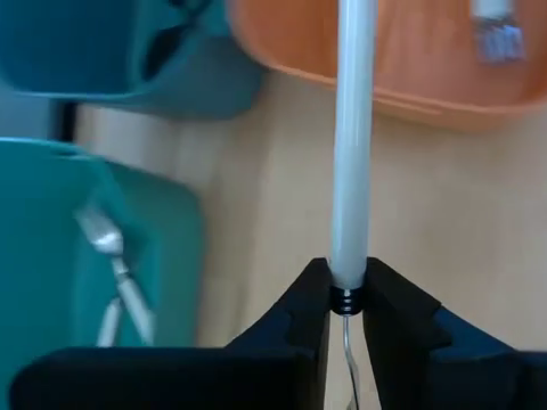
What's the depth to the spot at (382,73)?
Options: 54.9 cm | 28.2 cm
28.2 cm
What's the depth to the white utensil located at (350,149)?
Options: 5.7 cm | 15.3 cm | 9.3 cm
9.3 cm
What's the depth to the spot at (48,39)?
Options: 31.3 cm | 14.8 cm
31.3 cm
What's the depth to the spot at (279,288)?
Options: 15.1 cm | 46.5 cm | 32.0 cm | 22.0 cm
32.0 cm
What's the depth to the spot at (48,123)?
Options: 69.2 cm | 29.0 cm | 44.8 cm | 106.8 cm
44.8 cm
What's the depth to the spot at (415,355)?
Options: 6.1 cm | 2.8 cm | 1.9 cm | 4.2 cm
6.1 cm
